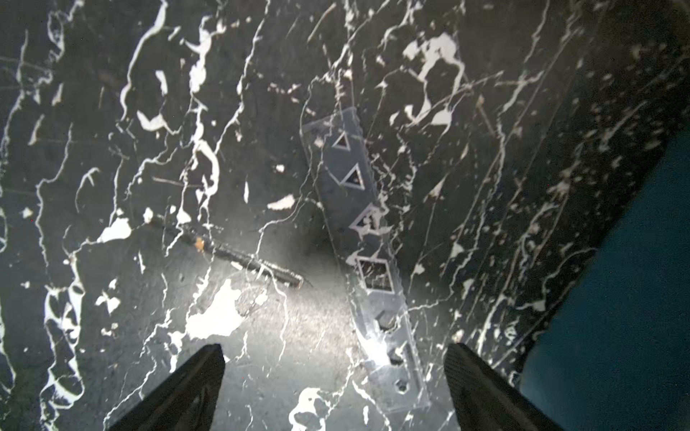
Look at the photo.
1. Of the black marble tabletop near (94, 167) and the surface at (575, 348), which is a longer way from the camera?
black marble tabletop near (94, 167)
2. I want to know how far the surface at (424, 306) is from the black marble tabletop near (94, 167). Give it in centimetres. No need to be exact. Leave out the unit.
20
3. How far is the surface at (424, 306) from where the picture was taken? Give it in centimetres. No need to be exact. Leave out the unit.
14
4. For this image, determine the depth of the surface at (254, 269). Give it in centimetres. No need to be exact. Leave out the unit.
14
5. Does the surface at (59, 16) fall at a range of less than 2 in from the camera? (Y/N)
N
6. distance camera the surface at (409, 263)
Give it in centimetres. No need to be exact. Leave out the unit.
13
